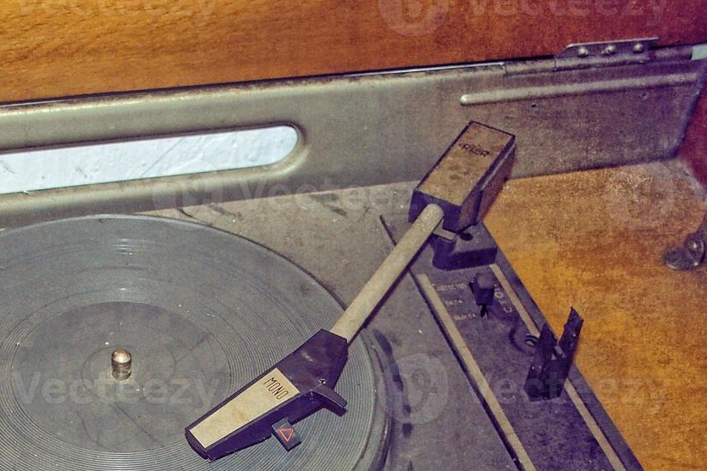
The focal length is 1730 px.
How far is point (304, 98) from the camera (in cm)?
80.2
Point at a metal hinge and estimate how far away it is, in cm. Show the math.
Position in the image: (591, 56)
Endpoints: (507, 69), (656, 44)
Apparent size = sqrt((656 - 507)^2 + (69 - 44)^2) = 151 px
True size ≈ 7.3 cm
Depth = focal length * true size / apparent size = 1730 * 7.3 / 151 = 83.6 cm
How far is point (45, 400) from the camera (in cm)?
68.1
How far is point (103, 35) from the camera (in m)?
0.765
